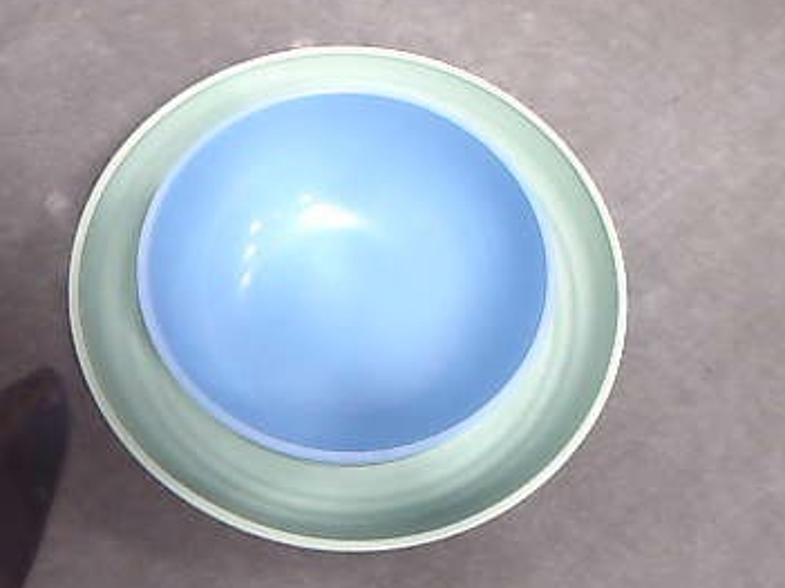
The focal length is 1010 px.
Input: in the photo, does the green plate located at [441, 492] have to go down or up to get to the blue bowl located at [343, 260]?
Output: up
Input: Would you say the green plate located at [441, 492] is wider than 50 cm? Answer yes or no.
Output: no
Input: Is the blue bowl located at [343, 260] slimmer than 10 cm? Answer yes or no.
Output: no
